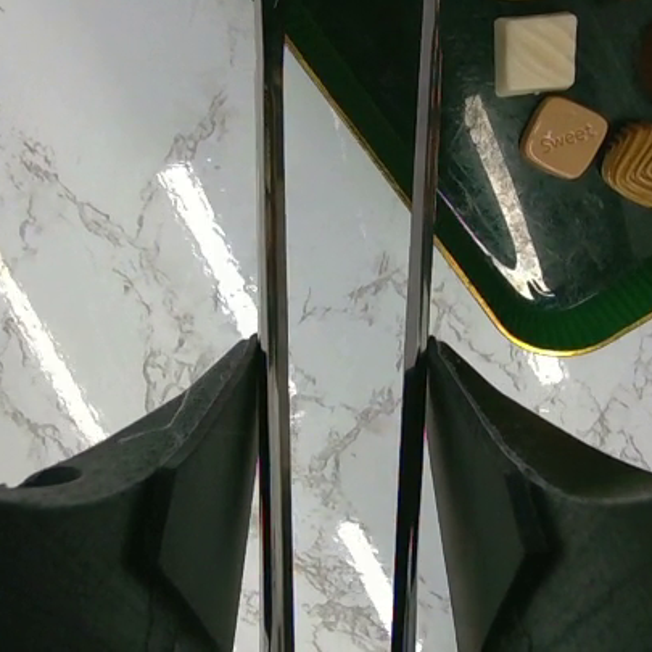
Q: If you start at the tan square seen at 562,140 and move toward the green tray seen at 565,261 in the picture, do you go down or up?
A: down
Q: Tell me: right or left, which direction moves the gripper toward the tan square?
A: right
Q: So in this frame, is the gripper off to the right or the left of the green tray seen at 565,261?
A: left
